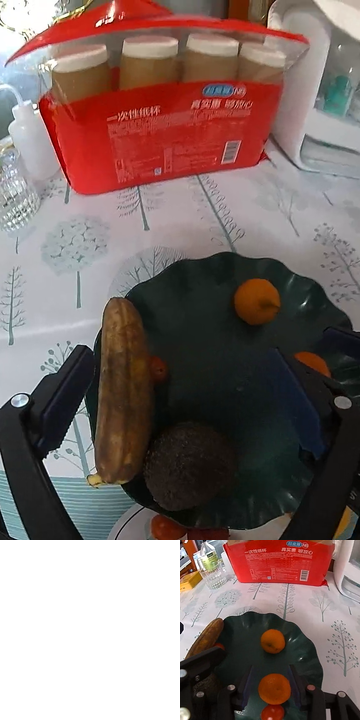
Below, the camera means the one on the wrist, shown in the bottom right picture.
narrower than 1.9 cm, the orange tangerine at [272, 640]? nope
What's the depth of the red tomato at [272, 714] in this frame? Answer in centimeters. 12.0 cm
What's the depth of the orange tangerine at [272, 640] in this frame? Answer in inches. 6.7 in
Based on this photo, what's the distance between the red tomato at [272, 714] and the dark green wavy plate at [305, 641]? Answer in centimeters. 12.5 cm
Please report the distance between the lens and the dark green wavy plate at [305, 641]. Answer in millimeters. 172 mm
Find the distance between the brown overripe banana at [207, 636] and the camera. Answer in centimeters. 15.4 cm
